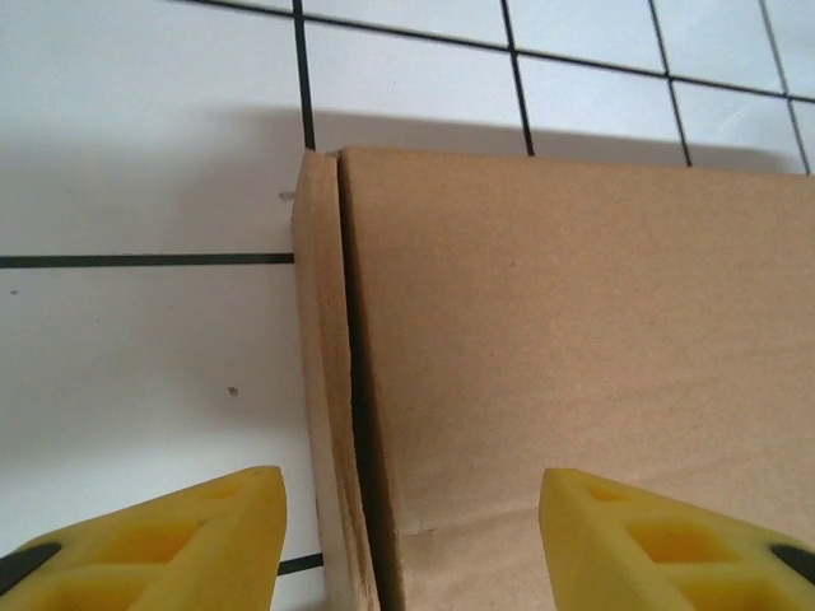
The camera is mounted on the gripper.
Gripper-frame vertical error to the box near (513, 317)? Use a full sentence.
Seen from the wrist camera, the box near (513, 317) sits off the gripper axis vertically, at 3 mm up.

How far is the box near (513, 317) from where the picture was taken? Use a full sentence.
The camera is separated from the box near (513, 317) by 151 mm.

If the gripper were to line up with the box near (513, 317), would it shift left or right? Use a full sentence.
The lateral correction needed for the box near (513, 317) is to the right.

